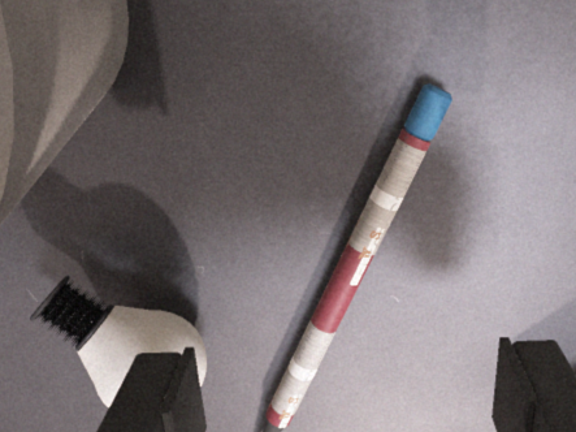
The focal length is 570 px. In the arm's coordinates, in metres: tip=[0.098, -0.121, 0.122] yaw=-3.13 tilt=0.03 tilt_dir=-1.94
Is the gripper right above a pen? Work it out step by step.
Pen: at (356, 256)
Where the gripper would land: (344, 302)
Offset right in the picture ≈ 0.003 m
Offset up in the picture ≈ 0.013 m
Picture right, in the arm's axes = (cos(yaw), sin(yaw)) = (cos(-3.13), sin(-3.13)) = (-1.000, -0.012)
Picture up, in the arm's axes = (-sin(yaw), cos(yaw)) = (0.012, -1.000)
Move = offset right × picture right + offset up × picture up = 0.003 × (-1.000, -0.012) + 0.013 × (0.012, -1.000) = (-0.003, -0.013) m
New position = tip + move = (0.098, -0.121) + (-0.003, -0.013) = (0.095, -0.134) m
Distance to move = √((-0.003)² + (-0.013)²) = 0.013 m
Lined up (within 0.02 m)? 0.013 < 0.02, so yes
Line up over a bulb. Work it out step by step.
Bulb: at (115, 335)
Where the gripper would land: (344, 302)
Offset right in the picture ≈ -0.057 m
Offset up in the picture ≈ 0.001 m
Picture right, in the arm's axes = (cos(yaw), sin(yaw)) = (cos(-3.13), sin(-3.13)) = (-1.000, -0.012)
Picture up, in the arm's axes = (-sin(yaw), cos(yaw)) = (0.012, -1.000)
Move = offset right × picture right + offset up × picture up = -0.057 × (-1.000, -0.012) + 0.001 × (0.012, -1.000) = (0.057, 0.000) m
New position = tip + move = (0.098, -0.121) + (0.057, 0.000) = (0.155, -0.121) m
Distance to move = √(0.057² + 0.000²) = 0.057 m
Already lined up (within 0.02 m)? 0.057 ≥ 0.02, so no
